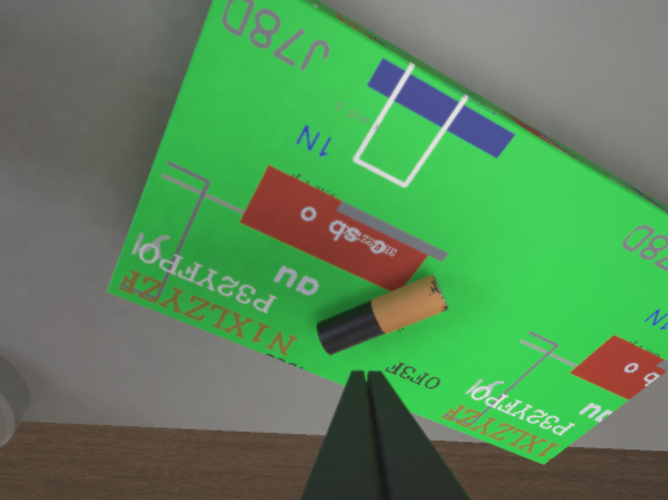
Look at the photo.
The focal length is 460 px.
**Find the distance between the box at column 392, row 198 and the camera.**
16.5 cm

**Find the distance between the spot at column 339, row 256 and the camera.**
17.7 cm

**Find the distance between the battery at column 381, row 315 and the camera.**
17.6 cm

**Find the distance between the spot at column 408, row 271 and the camera.**
18.2 cm

**Find the distance between the spot at column 402, row 306 and the camera.**
17.4 cm

